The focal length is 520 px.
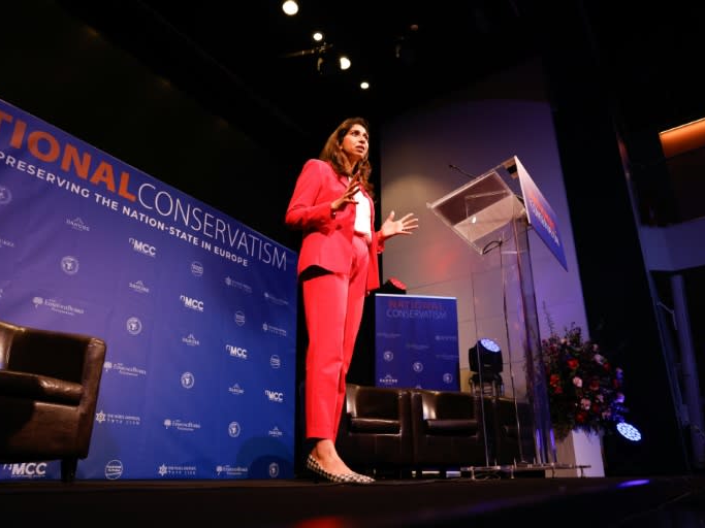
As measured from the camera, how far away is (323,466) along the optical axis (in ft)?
5.76

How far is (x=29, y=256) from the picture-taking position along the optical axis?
348 cm

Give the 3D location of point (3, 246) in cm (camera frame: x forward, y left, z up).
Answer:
(336, 226, 11)

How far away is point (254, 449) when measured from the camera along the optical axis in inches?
191

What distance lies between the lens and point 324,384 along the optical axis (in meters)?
1.81

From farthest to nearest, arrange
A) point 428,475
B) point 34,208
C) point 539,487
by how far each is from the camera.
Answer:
point 428,475
point 34,208
point 539,487

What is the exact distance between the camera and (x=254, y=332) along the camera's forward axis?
5109 millimetres

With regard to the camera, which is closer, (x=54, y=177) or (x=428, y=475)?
(x=54, y=177)

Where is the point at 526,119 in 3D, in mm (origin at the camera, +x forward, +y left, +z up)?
(6541, -2196, 1826)

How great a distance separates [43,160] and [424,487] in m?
3.79

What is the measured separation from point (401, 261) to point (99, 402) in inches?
170

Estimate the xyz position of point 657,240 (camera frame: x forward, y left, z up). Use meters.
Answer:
(6.84, -4.01, 0.31)

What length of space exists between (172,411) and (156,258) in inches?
49.7

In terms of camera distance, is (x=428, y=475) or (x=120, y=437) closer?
(x=120, y=437)

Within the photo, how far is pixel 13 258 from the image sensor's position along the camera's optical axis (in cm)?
339

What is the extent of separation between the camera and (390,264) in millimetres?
7145

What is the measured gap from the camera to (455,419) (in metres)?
4.44

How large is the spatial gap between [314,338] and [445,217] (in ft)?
4.41

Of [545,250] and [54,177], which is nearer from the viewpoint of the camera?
[54,177]

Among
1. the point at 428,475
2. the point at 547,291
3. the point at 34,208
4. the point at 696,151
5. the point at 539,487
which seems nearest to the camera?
the point at 539,487

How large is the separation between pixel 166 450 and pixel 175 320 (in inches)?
40.5

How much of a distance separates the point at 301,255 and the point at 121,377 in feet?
8.14

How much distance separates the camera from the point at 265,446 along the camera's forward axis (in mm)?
4945
